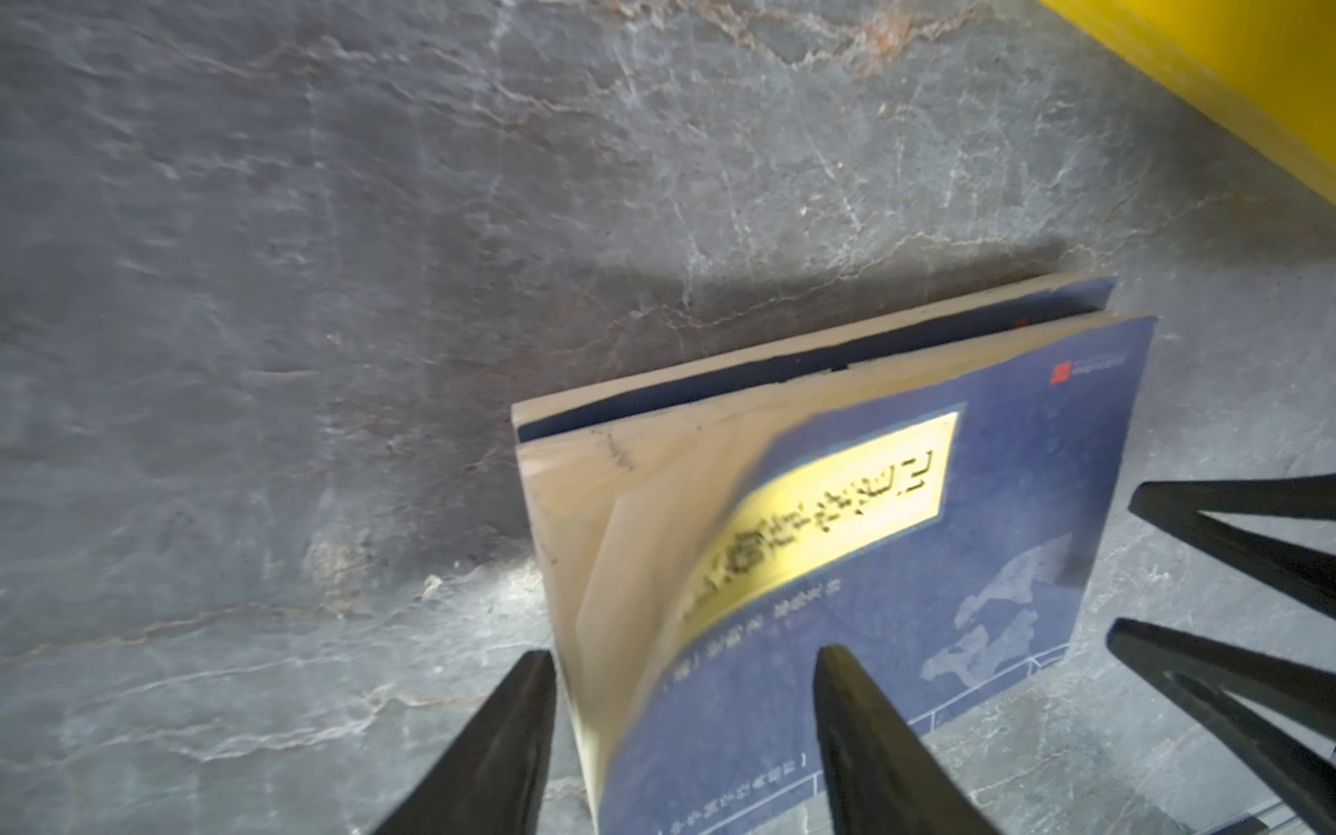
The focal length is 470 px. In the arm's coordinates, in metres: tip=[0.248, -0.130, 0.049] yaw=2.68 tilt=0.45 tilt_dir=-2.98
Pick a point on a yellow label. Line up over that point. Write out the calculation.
Yellow label: at (870, 491)
Spot straight below the gripper: (662, 666)
Offset right in the picture ≈ 0.054 m
Offset up in the picture ≈ 0.028 m
Picture right, in the arm's axes = (cos(yaw), sin(yaw)) = (cos(2.68), sin(2.68)) = (-0.895, 0.445)
Picture up, in the arm's axes = (-sin(yaw), cos(yaw)) = (-0.445, -0.895)
Move = offset right × picture right + offset up × picture up = 0.054 × (-0.895, 0.445) + 0.028 × (-0.445, -0.895) = (-0.061, -0.001) m
New position = tip + move = (0.248, -0.130) + (-0.061, -0.001) = (0.187, -0.131) m
Distance to move = √((-0.061)² + (-0.001)²) = 0.061 m
Lined up before the move (within 0.02 m)? 0.061 ≥ 0.02, so no
